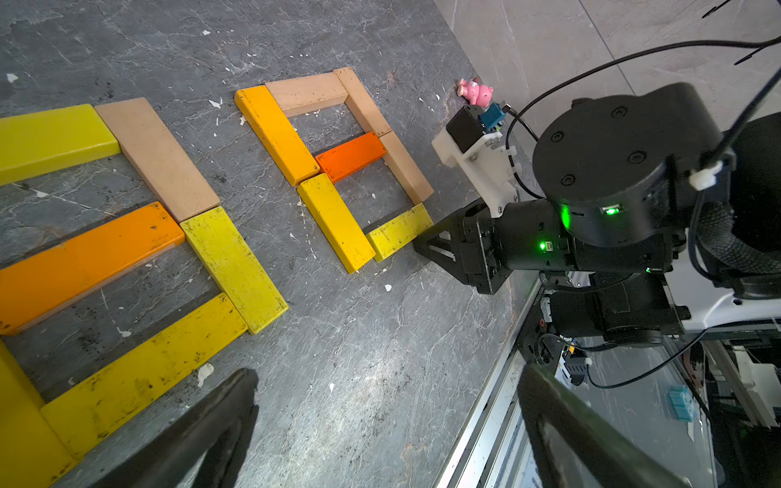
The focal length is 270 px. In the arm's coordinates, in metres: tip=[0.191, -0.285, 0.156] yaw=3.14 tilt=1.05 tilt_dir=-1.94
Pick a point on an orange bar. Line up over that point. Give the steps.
Orange bar: at (79, 278)
Going straight down, the gripper lands at: (287, 385)
Error right in the picture ≈ -0.126 m
Error up in the picture ≈ 0.050 m
Picture right, in the arm's axes = (cos(yaw), sin(yaw)) = (cos(3.14), sin(3.14)) = (-1.000, 0.002)
Picture up, in the arm's axes = (-sin(yaw), cos(yaw)) = (-0.002, -1.000)
Move = error right × picture right + error up × picture up = -0.126 × (-1.000, 0.002) + 0.050 × (-0.002, -1.000) = (0.126, -0.050) m
Goal = tip + move = (0.191, -0.285) + (0.126, -0.050) = (0.317, -0.335) m
Length of the move = √(0.126² + (-0.050)²) = 0.136 m
Lined up to begin with (within 0.02 m)? 0.136 ≥ 0.02, so no
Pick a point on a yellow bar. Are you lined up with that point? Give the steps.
Yellow bar: at (223, 251)
Going straight down, the gripper lands at: (287, 385)
Error right in the picture ≈ -0.062 m
Error up in the picture ≈ 0.080 m
Picture right, in the arm's axes = (cos(yaw), sin(yaw)) = (cos(3.14), sin(3.14)) = (-1.000, 0.002)
Picture up, in the arm's axes = (-sin(yaw), cos(yaw)) = (-0.002, -1.000)
Move = error right × picture right + error up × picture up = -0.062 × (-1.000, 0.002) + 0.080 × (-0.002, -1.000) = (0.062, -0.080) m
Goal = tip + move = (0.191, -0.285) + (0.062, -0.080) = (0.253, -0.365) m
Length of the move = √(0.062² + (-0.080)²) = 0.101 m
Lined up (within 0.02 m)? 0.101 ≥ 0.02, so no
